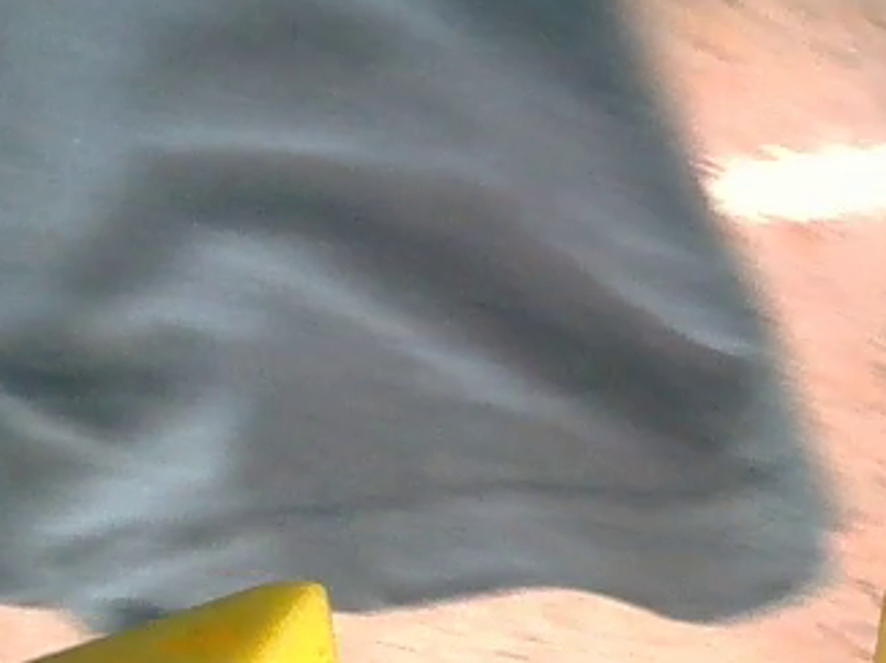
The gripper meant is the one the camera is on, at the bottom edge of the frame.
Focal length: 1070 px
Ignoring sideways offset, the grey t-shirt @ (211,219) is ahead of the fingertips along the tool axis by 8.3 cm.
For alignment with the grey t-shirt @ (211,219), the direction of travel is left.
